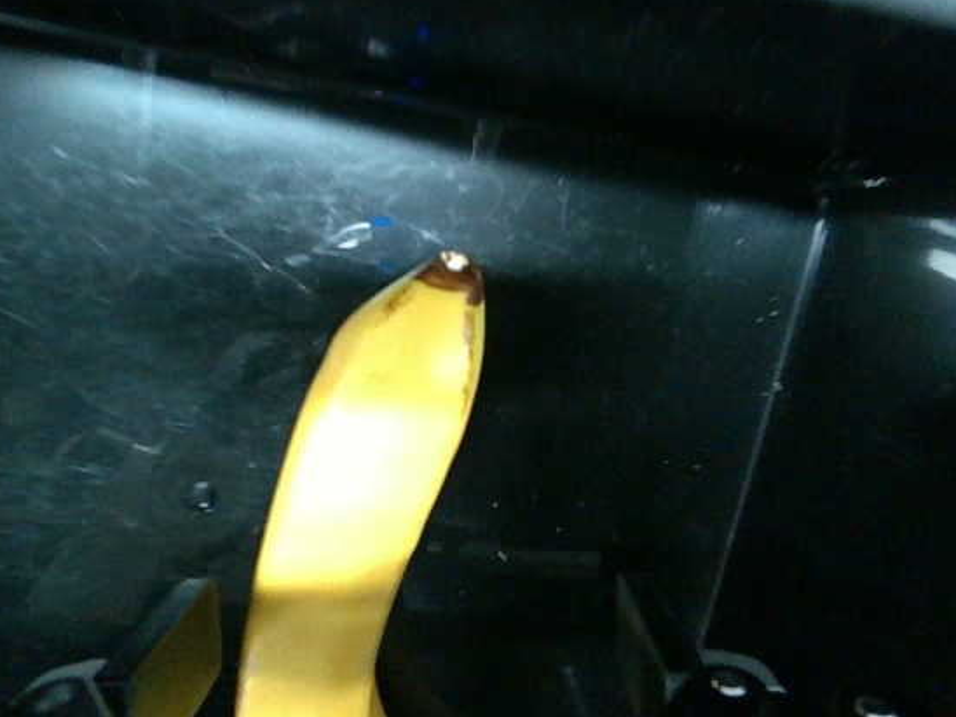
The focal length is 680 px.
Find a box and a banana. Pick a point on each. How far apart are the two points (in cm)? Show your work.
Box: pixel (75, 259), depth ≈ 16.5 cm
Banana: pixel (358, 520), depth ≈ 15.3 cm
Offset in the image plane ≈ 9.4 cm
Depth offset = 16.5 − 15.3 = 1.2 cm
Total distance = √(offset in the image plane² + depth offset²) = √(9.4² + 1.2²) = 9.5 cm
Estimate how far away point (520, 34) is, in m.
0.101
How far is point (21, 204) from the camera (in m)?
0.161
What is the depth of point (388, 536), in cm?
15.6
